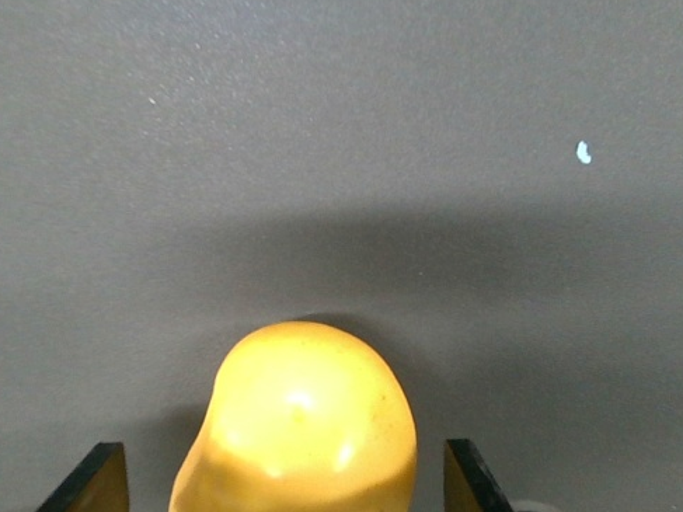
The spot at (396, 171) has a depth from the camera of 16.5 centimeters.
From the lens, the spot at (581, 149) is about 16.5 centimeters away.
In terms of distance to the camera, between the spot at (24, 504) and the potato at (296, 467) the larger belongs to the spot at (24, 504).
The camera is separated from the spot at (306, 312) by 17.2 centimeters.
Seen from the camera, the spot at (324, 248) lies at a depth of 16.8 centimeters.
